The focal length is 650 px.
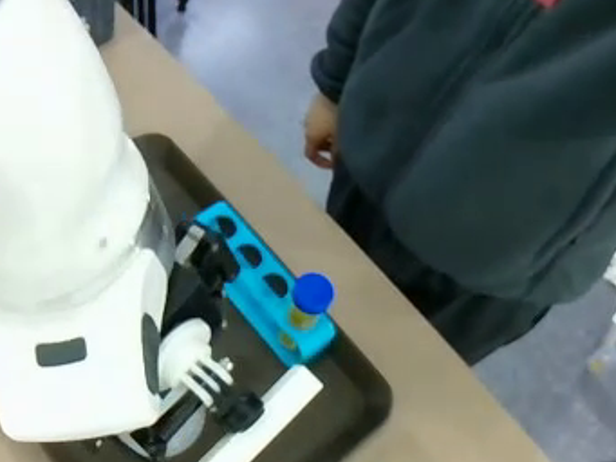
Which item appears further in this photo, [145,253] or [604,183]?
[604,183]

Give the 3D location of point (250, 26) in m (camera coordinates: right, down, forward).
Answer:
(-0.179, -0.679, 2.095)

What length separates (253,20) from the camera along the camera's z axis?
83.23 inches

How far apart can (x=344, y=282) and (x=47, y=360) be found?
45.7 centimetres

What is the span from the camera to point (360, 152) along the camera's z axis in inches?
27.39

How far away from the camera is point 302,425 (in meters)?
0.589

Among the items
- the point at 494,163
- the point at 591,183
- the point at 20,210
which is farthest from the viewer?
the point at 494,163

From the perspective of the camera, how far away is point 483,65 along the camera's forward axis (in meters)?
0.537

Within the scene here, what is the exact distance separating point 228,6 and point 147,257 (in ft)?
6.688

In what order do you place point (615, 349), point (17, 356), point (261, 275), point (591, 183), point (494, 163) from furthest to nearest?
point (615, 349), point (261, 275), point (494, 163), point (591, 183), point (17, 356)

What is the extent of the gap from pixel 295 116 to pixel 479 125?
1.432 metres

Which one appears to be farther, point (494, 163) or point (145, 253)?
point (494, 163)

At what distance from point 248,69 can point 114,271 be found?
1835 millimetres

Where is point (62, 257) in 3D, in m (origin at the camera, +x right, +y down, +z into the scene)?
(-0.082, 0.008, 0.210)

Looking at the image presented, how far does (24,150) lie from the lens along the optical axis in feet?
0.550

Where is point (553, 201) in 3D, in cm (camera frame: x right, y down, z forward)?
(20.4, -2.8, 52.1)

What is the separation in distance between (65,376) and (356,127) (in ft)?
1.649

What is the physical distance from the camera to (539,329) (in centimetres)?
174.7

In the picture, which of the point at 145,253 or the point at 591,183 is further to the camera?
the point at 591,183

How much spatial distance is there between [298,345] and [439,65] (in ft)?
0.922

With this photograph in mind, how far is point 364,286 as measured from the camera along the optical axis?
67.5 centimetres

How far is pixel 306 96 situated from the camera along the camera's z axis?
197.8cm

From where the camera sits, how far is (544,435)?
1603 millimetres
